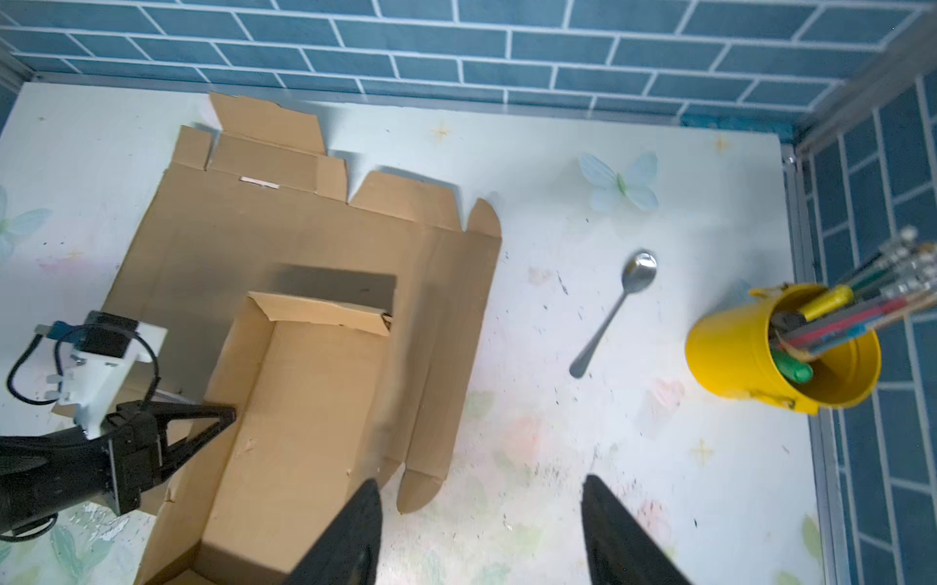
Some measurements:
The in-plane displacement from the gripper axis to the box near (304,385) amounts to 7.9 in left and 6.6 in down.
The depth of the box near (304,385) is 15.4 in.
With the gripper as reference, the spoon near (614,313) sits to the right.
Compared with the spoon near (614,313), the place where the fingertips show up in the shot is lower.
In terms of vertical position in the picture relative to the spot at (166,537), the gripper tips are further up.
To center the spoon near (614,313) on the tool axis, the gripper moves 6.7 in right and 4.0 in down.
